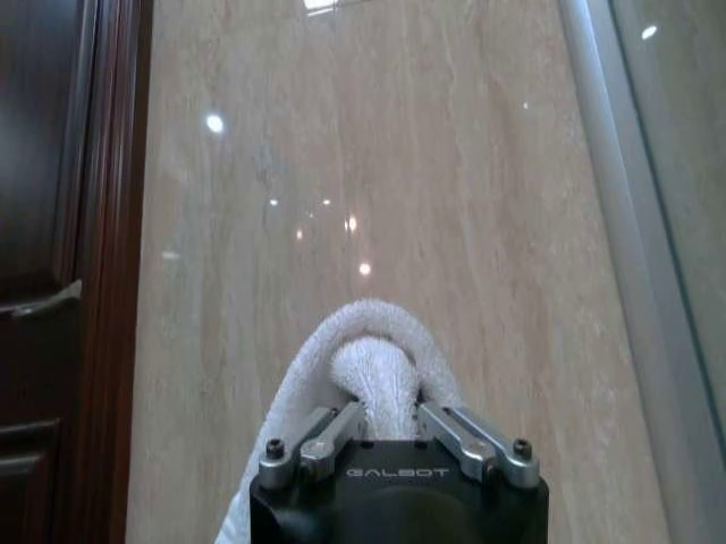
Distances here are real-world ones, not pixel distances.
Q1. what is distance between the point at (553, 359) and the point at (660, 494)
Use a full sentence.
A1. The distance of the point at (553, 359) from the point at (660, 494) is about 4.5 in.

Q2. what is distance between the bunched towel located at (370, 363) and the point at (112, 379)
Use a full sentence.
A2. The distance of the bunched towel located at (370, 363) from the point at (112, 379) is about 13.1 in.

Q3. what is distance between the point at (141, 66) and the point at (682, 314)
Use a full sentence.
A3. The distance of the point at (141, 66) from the point at (682, 314) is about 24.0 in.

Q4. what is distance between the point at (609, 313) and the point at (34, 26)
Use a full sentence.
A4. The distance of the point at (609, 313) from the point at (34, 26) is about 36.9 in.

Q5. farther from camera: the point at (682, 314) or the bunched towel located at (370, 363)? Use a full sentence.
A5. Measured from the camera, the farther of the point at (682, 314) and the bunched towel located at (370, 363) is the point at (682, 314).

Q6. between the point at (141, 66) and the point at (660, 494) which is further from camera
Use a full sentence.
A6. As for the point at (141, 66) and the point at (660, 494), the farther away is the point at (141, 66).

